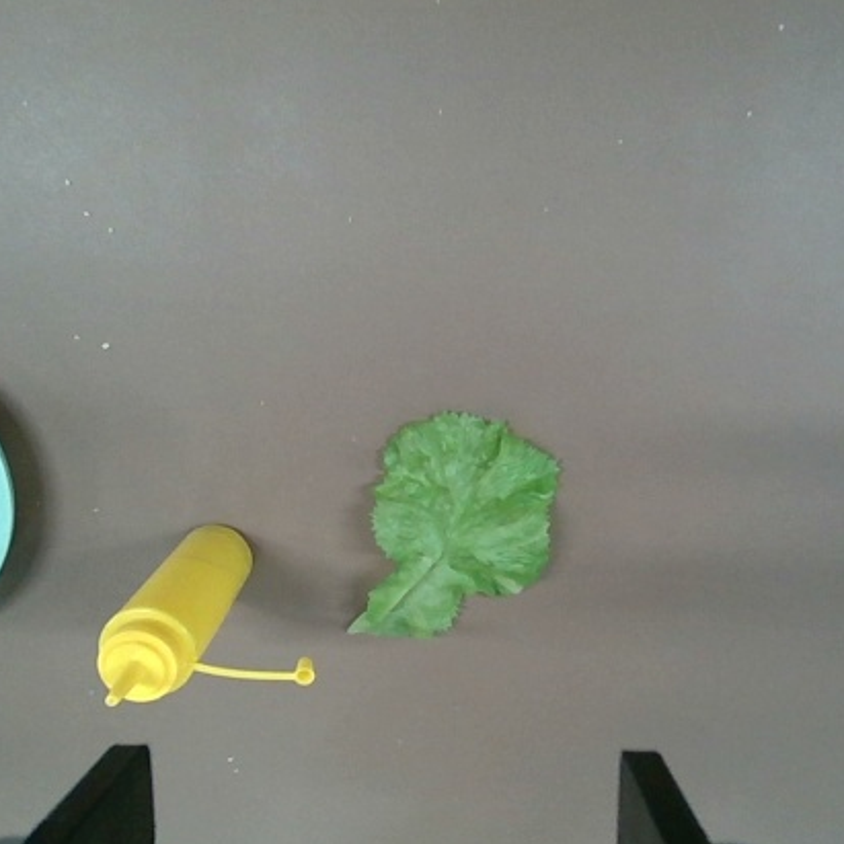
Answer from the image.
By how much, and which way, is the green lettuce leaf off to the side of the gripper (cm)? Just the number. Positive means right. 2.4
Project the fingertip-to-yellow squeeze bottle vector onto the approach axis: how long is it (cm)? Just the number. 22.6
Does reaching the yellow squeeze bottle mean moving the hand left or right? left
